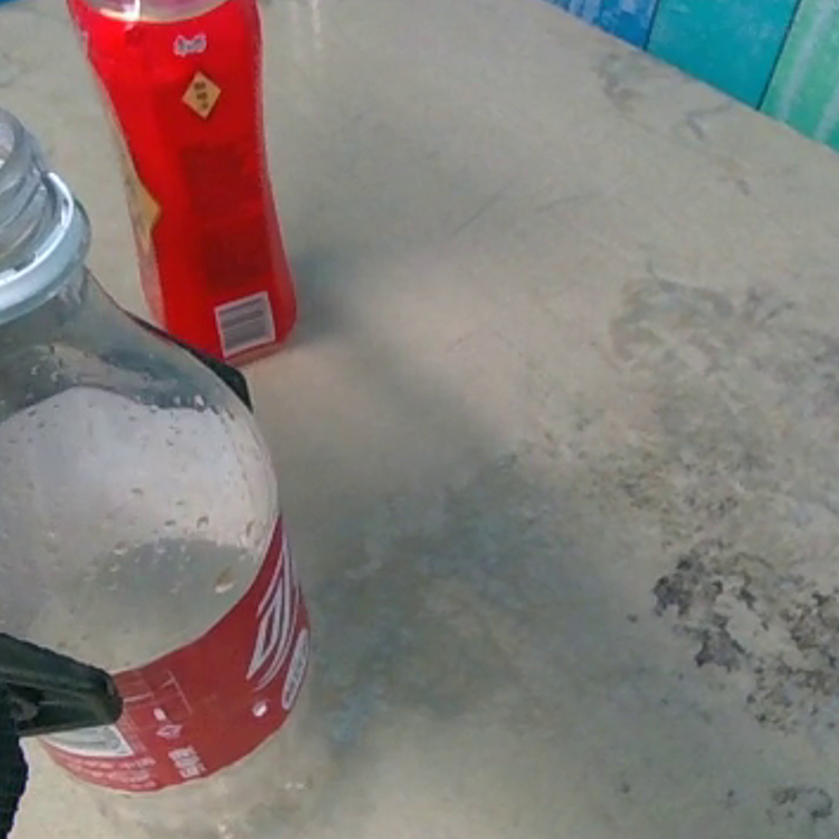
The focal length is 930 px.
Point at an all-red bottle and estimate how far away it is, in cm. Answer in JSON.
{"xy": [188, 145], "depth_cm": 33.6}
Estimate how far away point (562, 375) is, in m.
0.441
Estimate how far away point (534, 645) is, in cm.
35.4
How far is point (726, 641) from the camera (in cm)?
35.8
